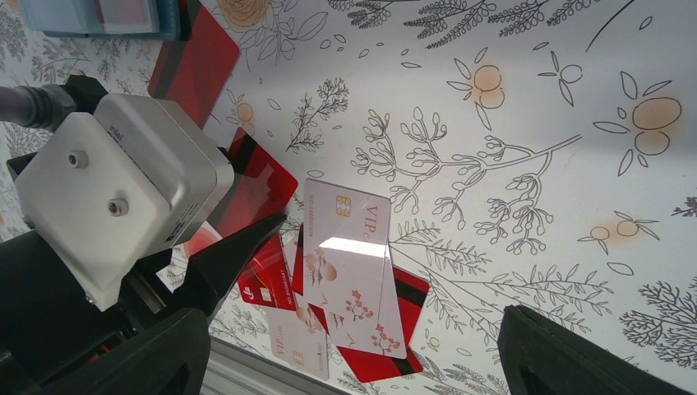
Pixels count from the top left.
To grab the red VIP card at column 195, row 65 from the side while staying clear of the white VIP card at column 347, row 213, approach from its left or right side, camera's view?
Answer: left
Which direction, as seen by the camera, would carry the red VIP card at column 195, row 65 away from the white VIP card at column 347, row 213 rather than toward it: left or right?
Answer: left
